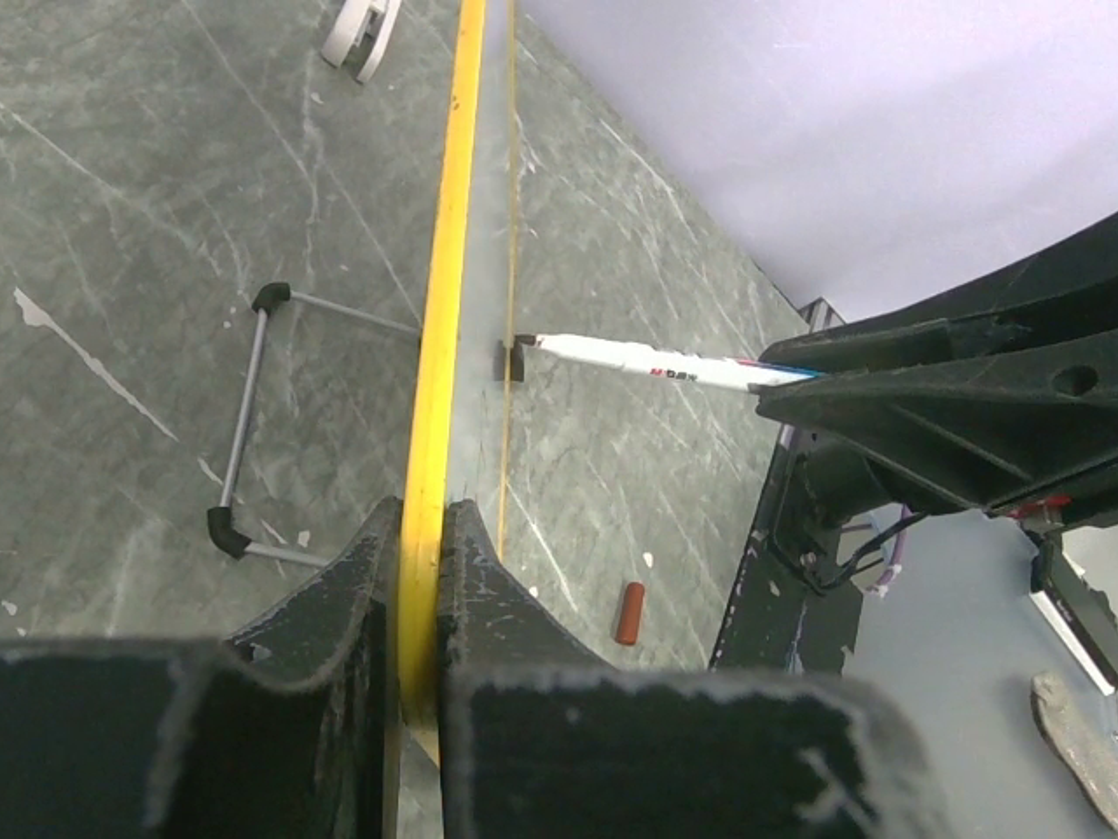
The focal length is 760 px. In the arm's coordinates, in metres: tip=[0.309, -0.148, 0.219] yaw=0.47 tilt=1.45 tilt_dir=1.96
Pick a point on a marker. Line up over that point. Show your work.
Marker: at (736, 374)
Going straight down, the gripper lands at: (165, 693)
Error right in the image ≈ 0.111 m
Error up in the image ≈ 0.075 m
Image right, in the arm's axes = (cos(yaw), sin(yaw)) = (cos(0.47), sin(0.47)) = (0.892, 0.453)
Image up, in the arm's axes = (-sin(yaw), cos(yaw)) = (-0.453, 0.892)
Move = error right · image right + error up · image up = 0.111 · (0.892, 0.453) + 0.075 · (-0.453, 0.892) = (0.065, 0.117) m
Target = tip + move = (0.309, -0.148) + (0.065, 0.117) = (0.374, -0.031) m
Distance to move = √(0.065² + 0.117²) = 0.134 m
Lined up already (within 0.02 m)? 0.134 ≥ 0.02, so no
